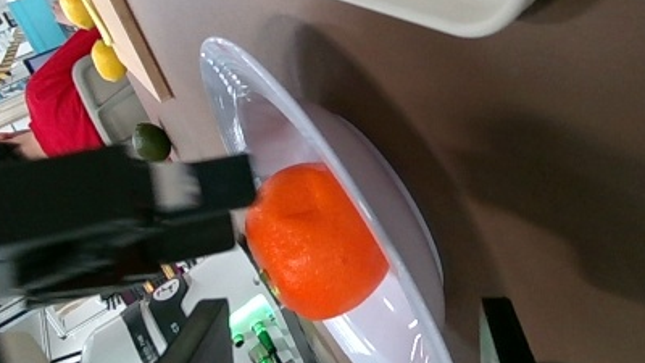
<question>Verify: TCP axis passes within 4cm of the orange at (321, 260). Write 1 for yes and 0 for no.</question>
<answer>1</answer>
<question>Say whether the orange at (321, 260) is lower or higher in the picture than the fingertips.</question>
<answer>higher</answer>
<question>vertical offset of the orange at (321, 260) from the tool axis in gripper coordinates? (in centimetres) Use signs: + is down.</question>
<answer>2.1</answer>
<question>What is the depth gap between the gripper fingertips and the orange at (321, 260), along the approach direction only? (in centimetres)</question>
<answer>9.7</answer>
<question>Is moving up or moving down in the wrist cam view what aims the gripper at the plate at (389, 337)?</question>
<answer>down</answer>
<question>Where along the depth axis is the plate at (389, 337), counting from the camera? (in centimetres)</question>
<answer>32.4</answer>
